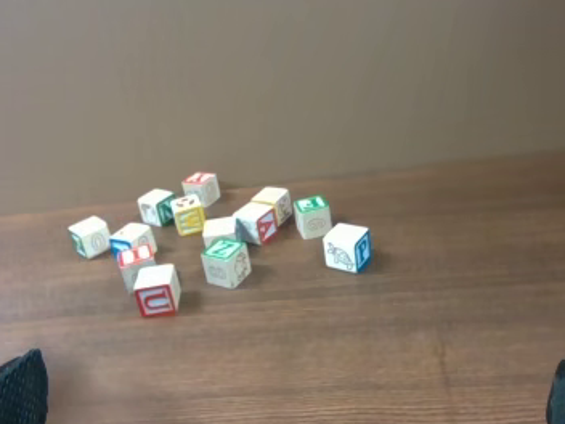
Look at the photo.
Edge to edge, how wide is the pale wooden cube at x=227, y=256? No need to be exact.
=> Approx. 0.04 m.
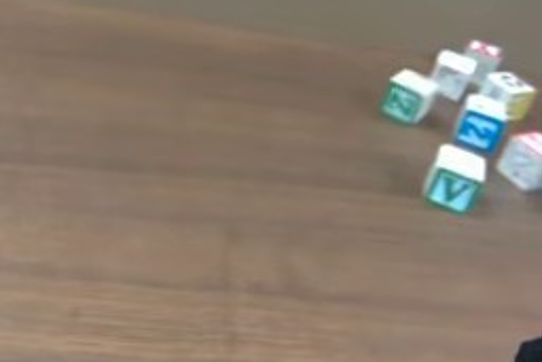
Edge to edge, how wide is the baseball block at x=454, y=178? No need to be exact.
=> Approx. 0.03 m.
